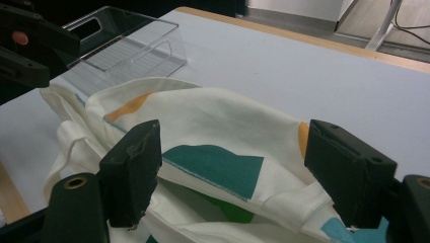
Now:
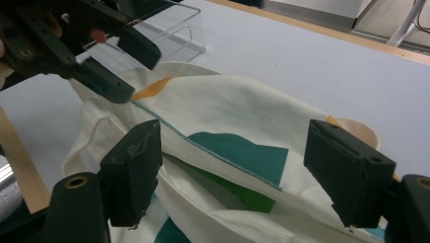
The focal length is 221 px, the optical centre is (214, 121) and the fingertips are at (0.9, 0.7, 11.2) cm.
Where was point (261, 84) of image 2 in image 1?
[237, 95]
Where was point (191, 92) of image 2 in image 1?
[170, 107]
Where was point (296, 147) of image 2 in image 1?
[274, 154]
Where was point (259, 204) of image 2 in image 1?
[239, 213]
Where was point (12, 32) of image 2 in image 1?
out of view
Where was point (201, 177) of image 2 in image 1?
[181, 190]
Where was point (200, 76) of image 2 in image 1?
[178, 90]
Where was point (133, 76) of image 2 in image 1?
[112, 93]
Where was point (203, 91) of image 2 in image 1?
[181, 105]
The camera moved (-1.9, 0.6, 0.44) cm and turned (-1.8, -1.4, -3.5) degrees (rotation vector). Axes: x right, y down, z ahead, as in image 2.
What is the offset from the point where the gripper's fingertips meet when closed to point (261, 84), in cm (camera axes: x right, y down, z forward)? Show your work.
Same point in image 1: (237, 95)
Lens distortion: small
Corrected for the turn = (237, 95) rotated by (1.8, 1.4, 3.5) degrees = (244, 89)
Disparity in x = 244 - 261 = -17 px
Pixels from centre = 244 - 214 = 30 px
Depth = (focal length · move right - pixels from centre · move ahead) / disparity = (221 · (-1.9) - 30 · 0.44) / (-17) = (-419.9 - 13.2) / (-17) = -433.1 / (-17) = 25.5 cm
Right of the camera = (x - centre x) · depth / focal length = (261 - 214) · 25.5 / 221 = 5.4 cm
Down from the camera = (y - centre y) · depth / focal length = (84 - 121) · 25.5 / 221 = -4.3 cm
Offset = (right, down, depth) - fingertips = (5.4, -4.3, 25.5) - (0.9, 0.7, 11.2) = (4.5, -5.0, 14.3) cm
Would closing now pinch that exact spot? no
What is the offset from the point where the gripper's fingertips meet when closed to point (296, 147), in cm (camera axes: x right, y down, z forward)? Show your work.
Same point in image 1: (274, 154)
Lens distortion: small
Corrected for the turn = (274, 154) rotated by (1.8, 1.4, 3.5) degrees = (278, 151)
Disparity in x = 278 - 296 = -18 px
Pixels from centre = 278 - 214 = 64 px
Depth = (focal length · move right - pixels from centre · move ahead) / disparity = (221 · (-1.9) - 64 · 0.44) / (-18) = (-419.9 - 28.16) / (-18) = -448.06 / (-18) = 24.9 cm
Right of the camera = (x - centre x) · depth / focal length = (296 - 214) · 24.9 / 221 = 9.2 cm
Down from the camera = (y - centre y) · depth / focal length = (147 - 121) · 24.9 / 221 = 2.9 cm
Offset = (right, down, depth) - fingertips = (9.2, 2.9, 24.9) - (0.9, 0.7, 11.2) = (8.3, 2.2, 13.7) cm
Would closing now pinch that exact spot? no
